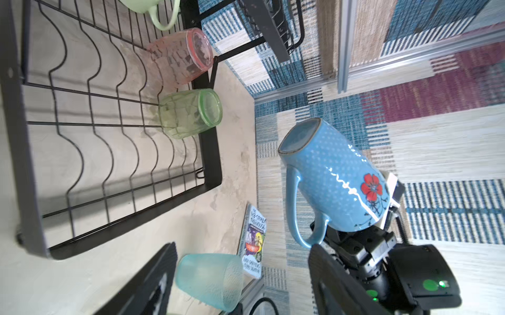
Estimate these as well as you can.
Q: Using depth, how far is the blue mug at pixel (341, 184) from the dish rack at pixel (104, 173)? Give it in cm. Number only.
A: 29.6
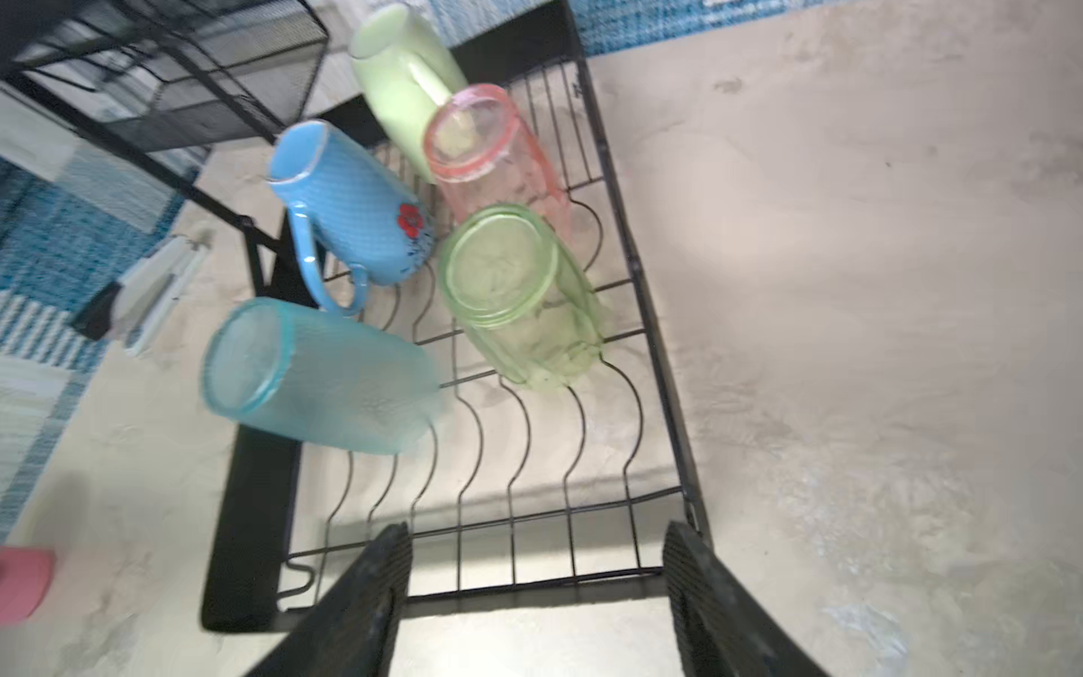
Q: Using depth, how far is the pale green mug at pixel (408, 71) from the blue mug at pixel (351, 207)? Give it in cm. Number only.
A: 10.1
